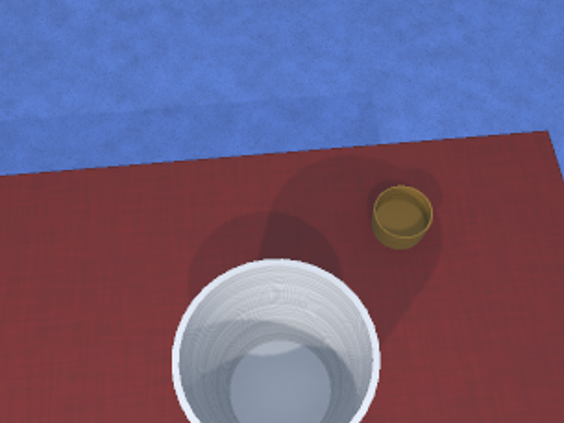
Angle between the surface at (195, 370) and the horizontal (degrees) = 81
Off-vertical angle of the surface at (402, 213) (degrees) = 89
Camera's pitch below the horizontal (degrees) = 63
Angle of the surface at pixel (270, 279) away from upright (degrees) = 9
